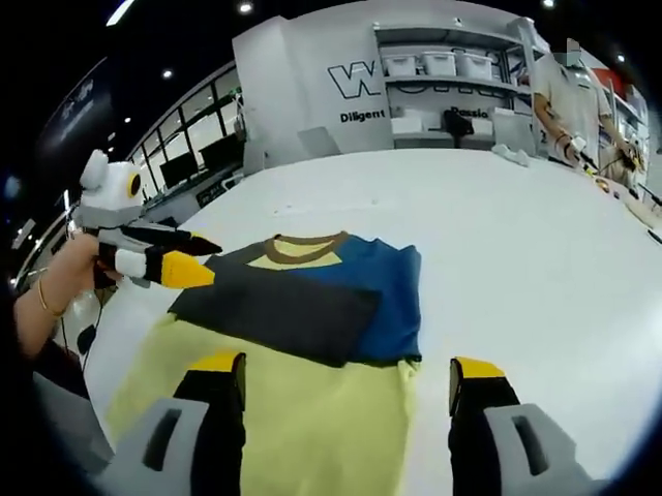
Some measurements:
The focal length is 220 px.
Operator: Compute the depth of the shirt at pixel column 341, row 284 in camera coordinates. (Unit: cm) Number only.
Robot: 24.7
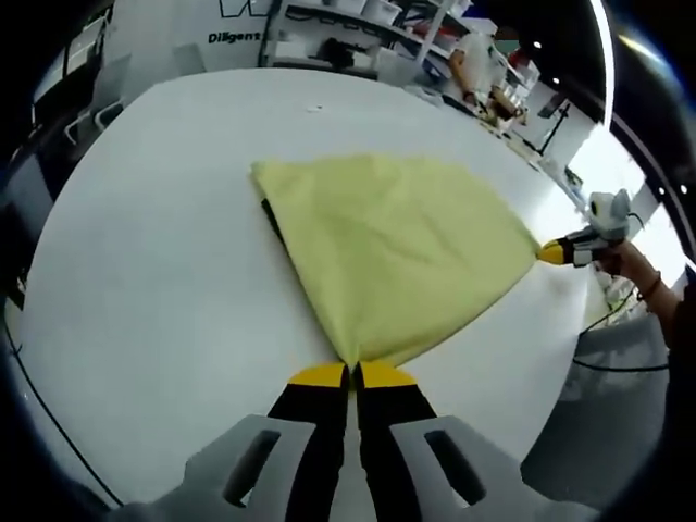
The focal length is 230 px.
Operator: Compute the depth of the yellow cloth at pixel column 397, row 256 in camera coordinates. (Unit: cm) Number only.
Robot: 18.2
